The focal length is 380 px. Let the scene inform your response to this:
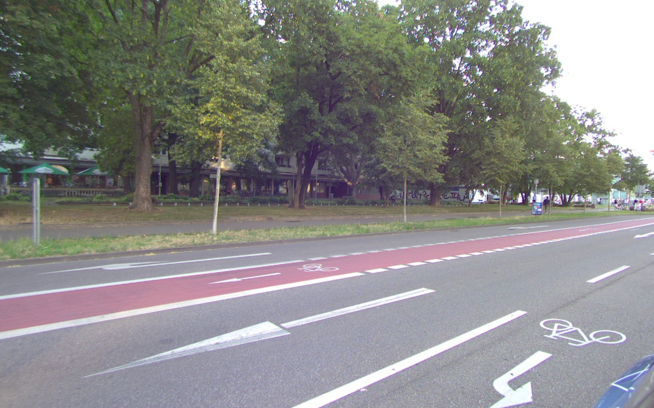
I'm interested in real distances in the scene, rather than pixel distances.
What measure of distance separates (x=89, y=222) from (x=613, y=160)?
169 ft

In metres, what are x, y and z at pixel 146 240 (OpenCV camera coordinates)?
(-5.25, 1.03, 10.84)

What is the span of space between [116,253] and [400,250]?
289 inches

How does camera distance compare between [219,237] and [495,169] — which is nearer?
[219,237]

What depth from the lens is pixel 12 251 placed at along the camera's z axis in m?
8.22

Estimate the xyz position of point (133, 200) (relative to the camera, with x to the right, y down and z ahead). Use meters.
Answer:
(-9.17, -0.18, 17.69)

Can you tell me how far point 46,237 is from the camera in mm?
10347

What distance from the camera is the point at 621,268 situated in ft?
27.8

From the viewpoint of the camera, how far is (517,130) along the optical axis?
95.1ft

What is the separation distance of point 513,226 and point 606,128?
136 feet

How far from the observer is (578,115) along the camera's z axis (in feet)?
176

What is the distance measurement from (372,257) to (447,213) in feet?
70.0

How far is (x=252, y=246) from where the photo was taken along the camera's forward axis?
11263 millimetres

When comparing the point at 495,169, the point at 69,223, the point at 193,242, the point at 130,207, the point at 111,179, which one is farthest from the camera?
the point at 111,179

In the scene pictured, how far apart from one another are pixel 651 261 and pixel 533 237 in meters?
5.31

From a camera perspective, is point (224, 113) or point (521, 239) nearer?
point (224, 113)

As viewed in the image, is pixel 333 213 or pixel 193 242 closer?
pixel 193 242

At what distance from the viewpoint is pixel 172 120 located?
40.0 ft

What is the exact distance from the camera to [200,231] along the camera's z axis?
13375 mm

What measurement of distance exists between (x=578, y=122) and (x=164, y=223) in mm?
51378

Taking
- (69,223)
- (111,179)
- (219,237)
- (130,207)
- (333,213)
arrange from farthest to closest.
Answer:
(111,179), (333,213), (130,207), (69,223), (219,237)

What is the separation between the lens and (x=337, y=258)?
921 cm

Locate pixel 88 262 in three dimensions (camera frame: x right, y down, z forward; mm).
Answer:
(-5306, 1248, 8284)
